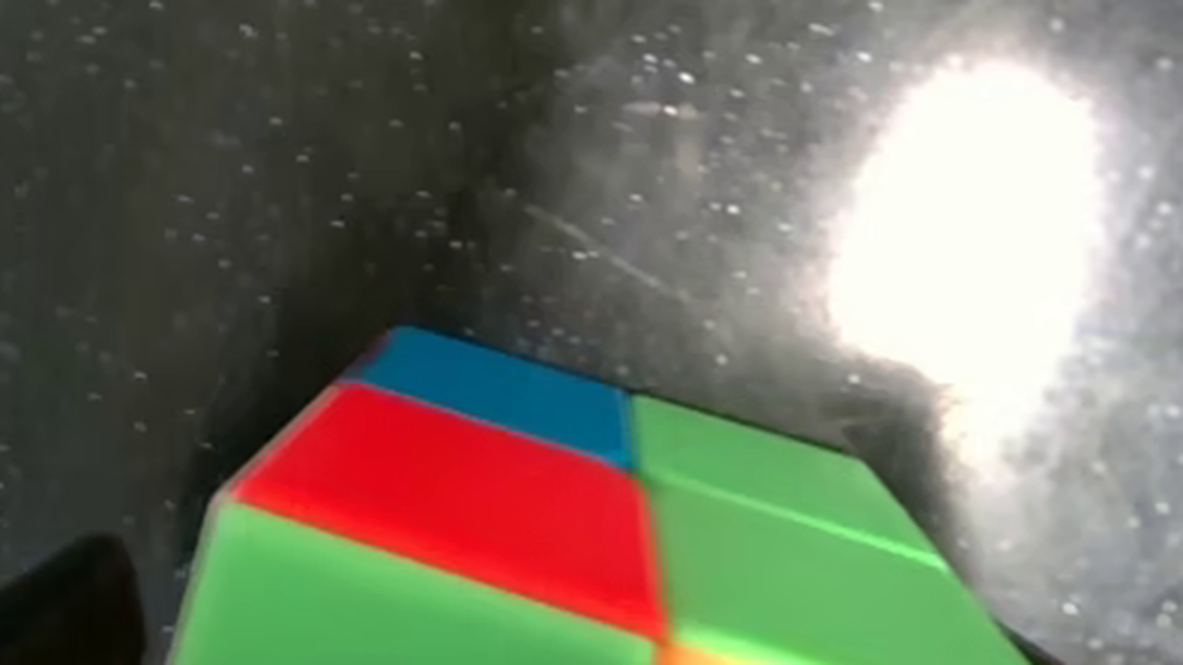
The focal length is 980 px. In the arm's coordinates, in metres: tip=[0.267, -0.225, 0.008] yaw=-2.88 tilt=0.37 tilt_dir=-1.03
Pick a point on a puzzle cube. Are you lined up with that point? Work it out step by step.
Puzzle cube: pixel (570, 612)
Spot straight below the gripper: (510, 535)
Gap right in the image ≈ 0.008 m
Gap up in the image ≈ 0.015 m, after correcting for the viewing angle (in raw pixels, the point is below the landing spot)
Image right, in the arm's axes = (cos(yaw), sin(yaw)) = (cos(-2.88), sin(-2.88)) = (-0.966, -0.259)
Image up, in the arm's axes = (-sin(yaw), cos(yaw)) = (0.259, -0.966)
Move = gap right * image right + gap up * image up = 0.008 * (-0.966, -0.259) + 0.015 * (0.259, -0.966) = (-0.004, -0.017) m
Goal = tip + move = (0.267, -0.225) + (-0.004, -0.017) = (0.263, -0.242) m
Distance to move = sqrt((-0.004)^2 + (-0.017)^2) = 0.017 m
Lined up (within 0.02 m)? 0.017 < 0.02, so yes
